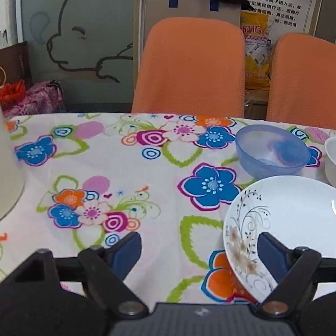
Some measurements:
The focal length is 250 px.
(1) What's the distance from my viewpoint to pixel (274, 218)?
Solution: 24.1cm
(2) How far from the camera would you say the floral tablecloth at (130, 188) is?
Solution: 28.9cm
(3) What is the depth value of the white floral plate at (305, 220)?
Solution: 24.3cm
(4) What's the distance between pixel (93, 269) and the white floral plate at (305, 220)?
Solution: 24.5cm
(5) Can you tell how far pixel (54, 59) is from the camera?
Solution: 128.4cm
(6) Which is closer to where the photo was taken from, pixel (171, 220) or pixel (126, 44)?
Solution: pixel (171, 220)
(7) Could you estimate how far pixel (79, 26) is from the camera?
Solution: 116.1cm
